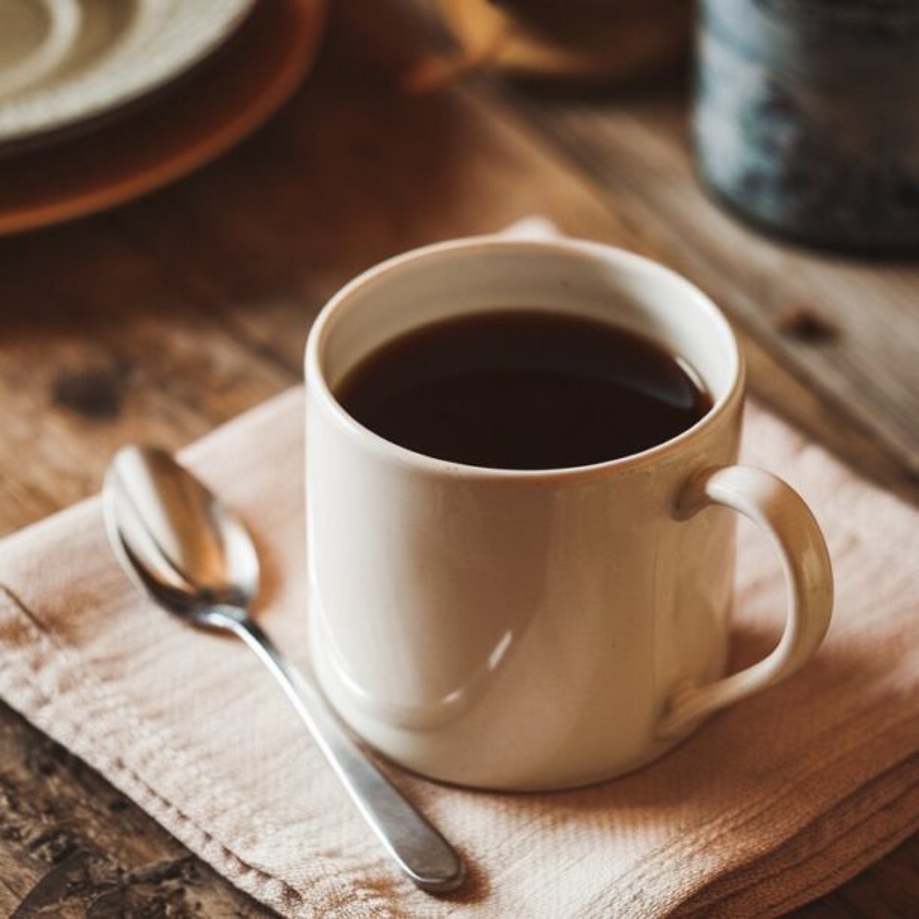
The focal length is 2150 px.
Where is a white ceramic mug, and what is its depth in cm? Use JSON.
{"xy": [537, 553], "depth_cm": 39.4}
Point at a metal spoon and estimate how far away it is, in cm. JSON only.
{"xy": [220, 597], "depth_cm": 46.9}
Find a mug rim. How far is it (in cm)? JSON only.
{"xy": [519, 473], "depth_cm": 38.5}
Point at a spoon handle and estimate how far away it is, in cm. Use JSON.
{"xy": [362, 778], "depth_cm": 42.9}
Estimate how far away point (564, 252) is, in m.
0.449
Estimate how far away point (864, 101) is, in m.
0.559
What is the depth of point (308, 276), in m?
0.599
